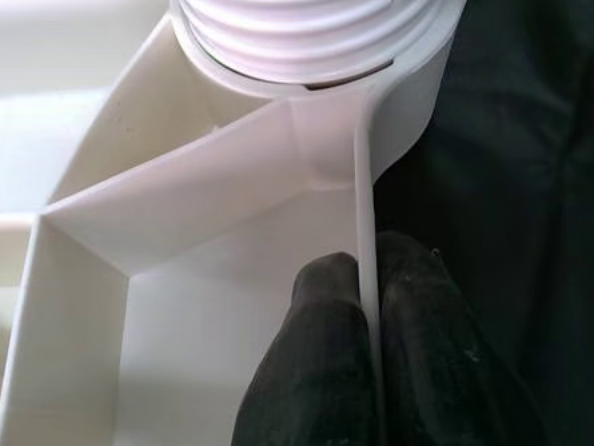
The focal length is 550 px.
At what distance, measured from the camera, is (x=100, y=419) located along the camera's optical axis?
0.129m

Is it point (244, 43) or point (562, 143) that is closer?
point (244, 43)

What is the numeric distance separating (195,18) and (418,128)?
0.064 meters

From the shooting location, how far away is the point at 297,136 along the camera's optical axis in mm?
119

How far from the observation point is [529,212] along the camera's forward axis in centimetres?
14.0

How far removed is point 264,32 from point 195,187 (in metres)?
0.043

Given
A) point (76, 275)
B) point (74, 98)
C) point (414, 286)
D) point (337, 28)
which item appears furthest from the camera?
point (74, 98)

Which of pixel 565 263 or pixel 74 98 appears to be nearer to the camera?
pixel 565 263

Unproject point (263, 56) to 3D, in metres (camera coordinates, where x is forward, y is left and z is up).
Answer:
(0.105, 0.006, 0.032)

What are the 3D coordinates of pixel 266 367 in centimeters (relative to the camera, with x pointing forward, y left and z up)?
(6.5, 0.4, -1.7)

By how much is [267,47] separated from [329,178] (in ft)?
0.137

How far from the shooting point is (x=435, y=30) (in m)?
0.105

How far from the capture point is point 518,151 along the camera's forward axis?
14.7 cm

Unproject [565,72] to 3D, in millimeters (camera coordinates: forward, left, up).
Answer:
(156, -78, 44)

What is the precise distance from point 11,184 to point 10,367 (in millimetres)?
83

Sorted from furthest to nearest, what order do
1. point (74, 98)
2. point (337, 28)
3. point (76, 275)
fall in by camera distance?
point (74, 98) → point (76, 275) → point (337, 28)

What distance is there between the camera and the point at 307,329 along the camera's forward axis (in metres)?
0.066

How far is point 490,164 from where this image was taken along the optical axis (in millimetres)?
147

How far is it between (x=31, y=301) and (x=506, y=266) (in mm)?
112

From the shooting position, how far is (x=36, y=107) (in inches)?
7.51

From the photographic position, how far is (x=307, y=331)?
0.065 metres

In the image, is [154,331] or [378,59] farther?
[154,331]

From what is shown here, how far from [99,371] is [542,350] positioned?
107 millimetres
